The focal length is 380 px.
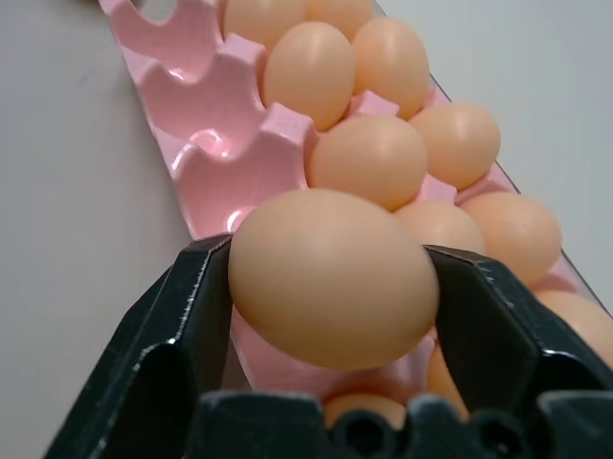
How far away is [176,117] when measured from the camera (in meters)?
0.155

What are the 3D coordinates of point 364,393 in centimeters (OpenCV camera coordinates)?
(1.7, 4.5, 10.3)

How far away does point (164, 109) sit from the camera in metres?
0.152

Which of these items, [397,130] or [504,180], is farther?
[504,180]

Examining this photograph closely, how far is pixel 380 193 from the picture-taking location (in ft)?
0.442

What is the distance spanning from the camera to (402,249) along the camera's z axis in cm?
8.4

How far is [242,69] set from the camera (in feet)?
0.520

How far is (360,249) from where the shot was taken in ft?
0.262

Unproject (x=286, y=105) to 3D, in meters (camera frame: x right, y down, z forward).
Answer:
(-0.006, -0.049, 0.153)

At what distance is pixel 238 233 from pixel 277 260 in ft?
0.049

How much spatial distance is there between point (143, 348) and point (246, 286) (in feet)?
0.092

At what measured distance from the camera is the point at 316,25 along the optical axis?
0.524 feet

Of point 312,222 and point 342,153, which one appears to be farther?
point 342,153

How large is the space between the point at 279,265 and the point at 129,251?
87mm

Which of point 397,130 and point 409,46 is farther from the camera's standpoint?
point 409,46

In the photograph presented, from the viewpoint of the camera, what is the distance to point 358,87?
0.170m

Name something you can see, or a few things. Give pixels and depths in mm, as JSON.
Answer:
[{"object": "egg", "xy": [333, 276], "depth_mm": 77}]

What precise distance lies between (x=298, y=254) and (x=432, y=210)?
0.068 metres
